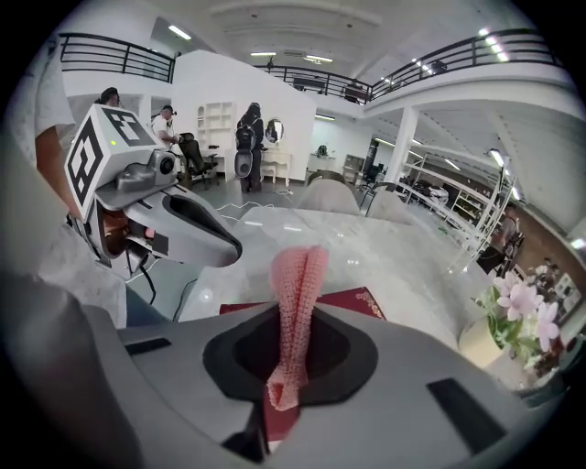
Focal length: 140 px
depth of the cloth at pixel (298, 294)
About 86 millimetres from the camera.
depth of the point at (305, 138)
About 2987 millimetres from the camera.
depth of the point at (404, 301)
About 235 millimetres from the camera.
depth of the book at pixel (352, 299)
About 187 millimetres from the camera.
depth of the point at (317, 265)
About 91 millimetres from the camera.
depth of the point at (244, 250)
About 303 millimetres from the camera.
